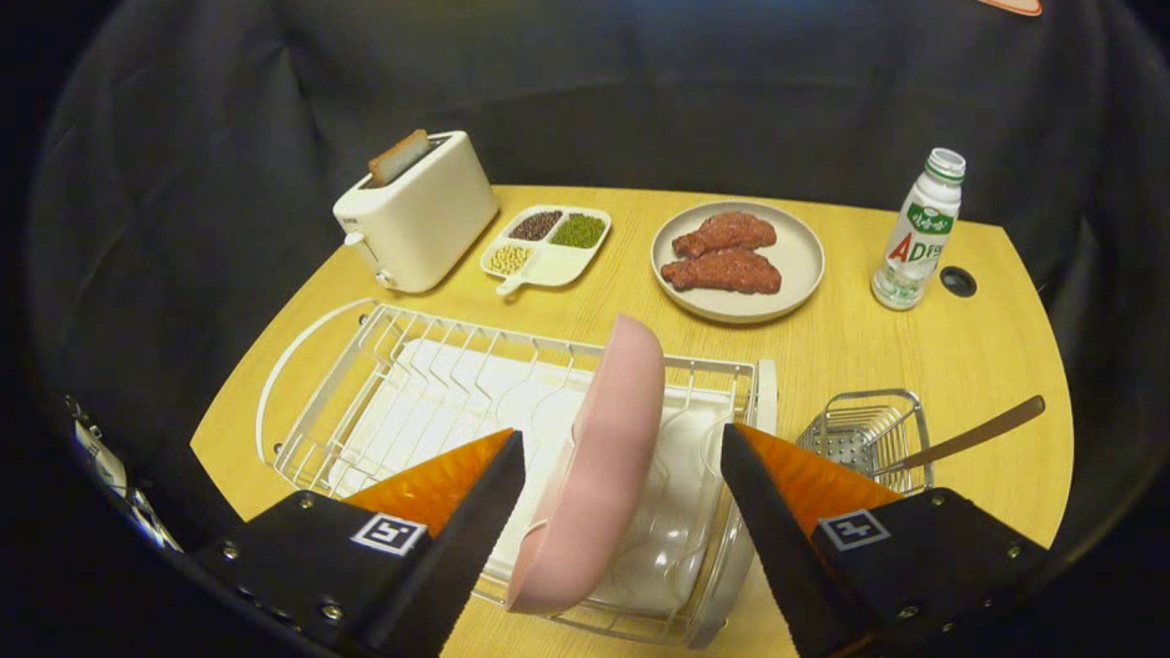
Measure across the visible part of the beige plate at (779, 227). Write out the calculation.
Actual size ~ 20.2 cm
Edge pixels: (652, 261), (823, 261)
Size in pixels = 823 - 652 = 171 px
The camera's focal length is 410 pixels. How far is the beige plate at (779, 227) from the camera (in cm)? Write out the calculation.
Depth = focal length * actual size / size in pixels = 410 * 20.2 / 171 = 48.4 cm
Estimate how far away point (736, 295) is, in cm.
42.9
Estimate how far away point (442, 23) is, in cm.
51.4
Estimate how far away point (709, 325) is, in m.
0.405
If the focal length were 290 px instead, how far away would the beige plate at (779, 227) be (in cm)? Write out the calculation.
Depth = focal length * actual size / size in pixels = 290 * 20.2 / 171 = 34.3 cm
